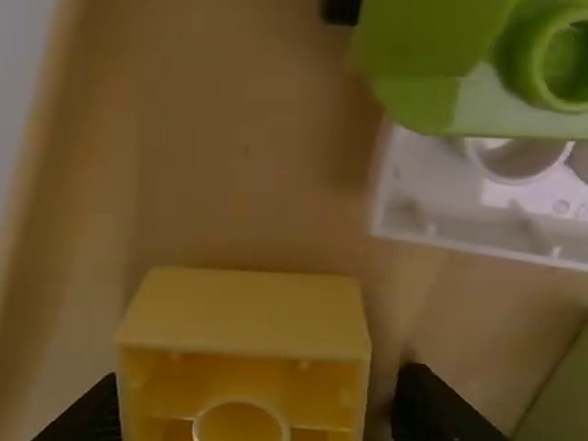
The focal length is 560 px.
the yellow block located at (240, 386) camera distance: 7.5 cm
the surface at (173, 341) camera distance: 7.1 cm
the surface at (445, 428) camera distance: 7.2 cm
